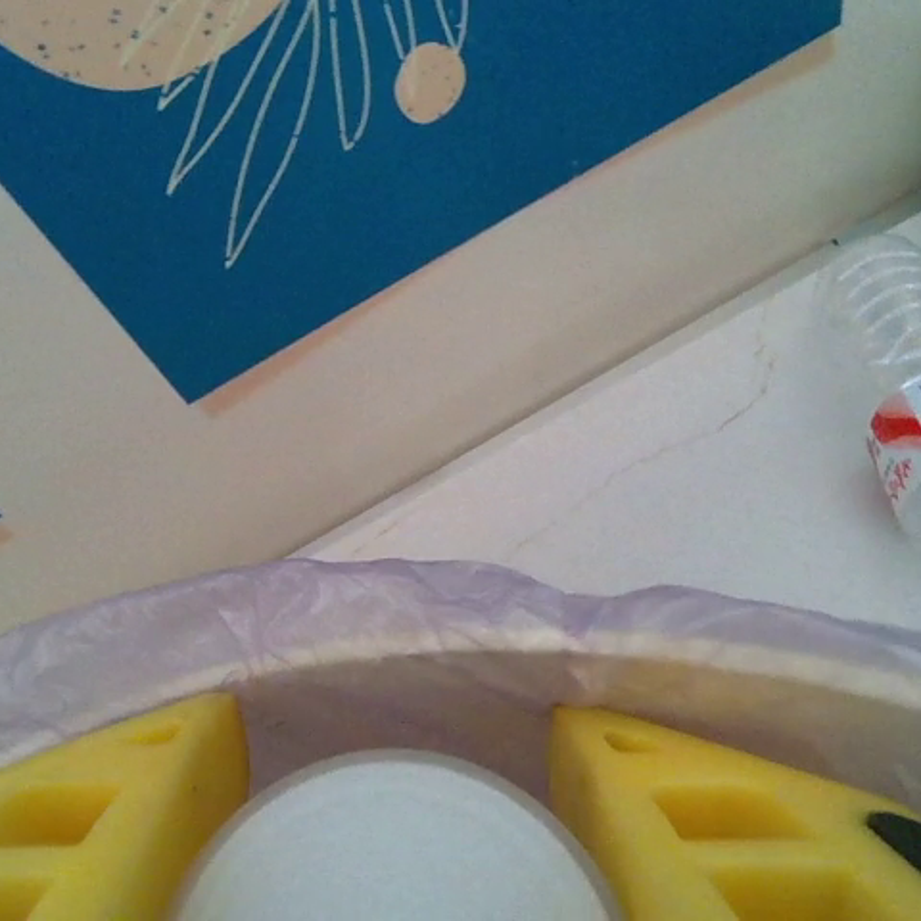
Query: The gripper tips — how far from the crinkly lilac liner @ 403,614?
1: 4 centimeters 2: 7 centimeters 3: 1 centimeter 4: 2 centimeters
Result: 4
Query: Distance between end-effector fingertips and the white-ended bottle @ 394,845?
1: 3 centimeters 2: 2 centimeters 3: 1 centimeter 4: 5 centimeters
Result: 1
